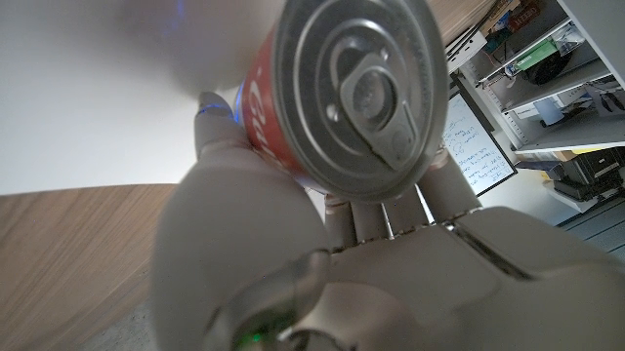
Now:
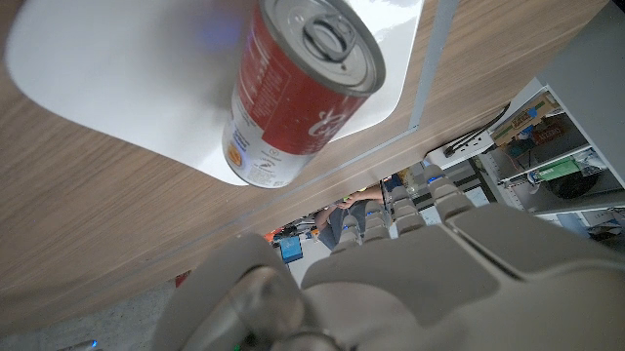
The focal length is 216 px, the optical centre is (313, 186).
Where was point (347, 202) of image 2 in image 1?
hidden
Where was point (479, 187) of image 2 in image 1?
[457, 94]
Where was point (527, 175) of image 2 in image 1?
[505, 68]
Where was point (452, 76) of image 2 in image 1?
out of view
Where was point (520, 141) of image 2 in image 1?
[497, 33]
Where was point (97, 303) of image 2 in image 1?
[112, 318]
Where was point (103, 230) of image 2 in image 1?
[71, 274]
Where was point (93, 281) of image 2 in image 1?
[94, 309]
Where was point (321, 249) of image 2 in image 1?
[316, 196]
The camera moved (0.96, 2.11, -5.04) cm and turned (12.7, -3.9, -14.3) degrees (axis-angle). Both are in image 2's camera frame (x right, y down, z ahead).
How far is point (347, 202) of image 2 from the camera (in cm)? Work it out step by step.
Same point in image 1: hidden, so can't triangulate
Depth ≈ 132.7 cm
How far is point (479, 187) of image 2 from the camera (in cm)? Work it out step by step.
Same point in image 1: (457, 94)
Lens distortion: small, but non-square pixels can throw off triangulation
Depth ≈ 189.7 cm
